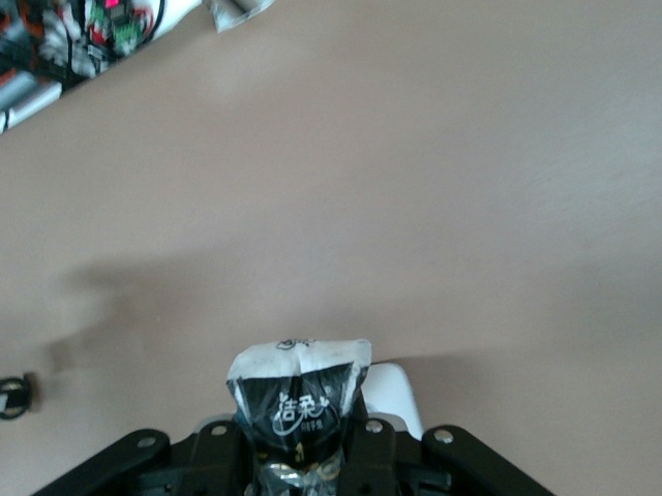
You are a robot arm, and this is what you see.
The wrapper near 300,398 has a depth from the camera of 11.1 cm.
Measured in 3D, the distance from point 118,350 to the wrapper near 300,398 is 45.7 cm.
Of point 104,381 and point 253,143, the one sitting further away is point 104,381.
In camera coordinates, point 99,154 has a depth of 49.0 cm.
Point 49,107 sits 51.9 cm from the camera.
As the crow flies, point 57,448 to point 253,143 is 47.4 cm.
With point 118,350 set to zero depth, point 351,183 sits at -9.7 cm.
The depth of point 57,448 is 51.7 cm.
